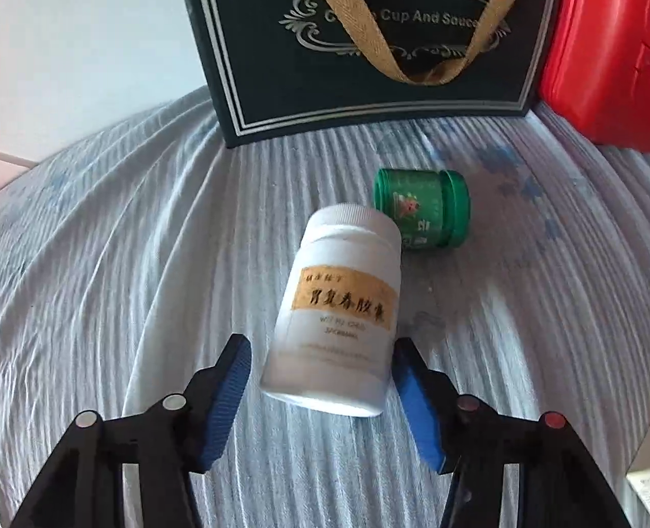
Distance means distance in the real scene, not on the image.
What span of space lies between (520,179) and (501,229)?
59 mm

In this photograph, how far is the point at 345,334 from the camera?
86 mm

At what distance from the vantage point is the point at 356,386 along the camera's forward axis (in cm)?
8.1

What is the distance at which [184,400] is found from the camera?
72 millimetres

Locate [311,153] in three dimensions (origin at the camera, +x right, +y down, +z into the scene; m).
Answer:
(-0.009, -0.077, 0.211)

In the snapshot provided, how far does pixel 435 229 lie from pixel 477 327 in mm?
53

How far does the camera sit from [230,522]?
9.6 centimetres

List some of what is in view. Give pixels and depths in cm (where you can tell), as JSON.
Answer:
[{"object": "striped cloth", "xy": [89, 274], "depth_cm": 16.5}, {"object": "dark green gift bag", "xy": [369, 20], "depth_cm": 13.4}, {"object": "red plastic case", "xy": [624, 55]}, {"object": "white pill bottle", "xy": [339, 304], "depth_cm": 8.9}, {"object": "green jar", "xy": [420, 210], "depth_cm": 13.5}]

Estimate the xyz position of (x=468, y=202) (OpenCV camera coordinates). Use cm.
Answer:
(6.7, -2.9, 13.4)

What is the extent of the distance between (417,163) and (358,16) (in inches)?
4.16

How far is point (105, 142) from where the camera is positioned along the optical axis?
251 mm

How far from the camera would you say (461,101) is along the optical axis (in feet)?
0.708

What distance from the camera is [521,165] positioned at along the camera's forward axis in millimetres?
199

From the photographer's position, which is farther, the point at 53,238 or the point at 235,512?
the point at 53,238

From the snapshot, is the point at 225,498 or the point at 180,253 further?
the point at 180,253

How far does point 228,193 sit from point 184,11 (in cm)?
20.8

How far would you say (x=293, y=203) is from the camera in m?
0.185

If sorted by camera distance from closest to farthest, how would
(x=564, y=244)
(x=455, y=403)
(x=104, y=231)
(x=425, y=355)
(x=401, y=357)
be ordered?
(x=455, y=403) < (x=401, y=357) < (x=425, y=355) < (x=564, y=244) < (x=104, y=231)
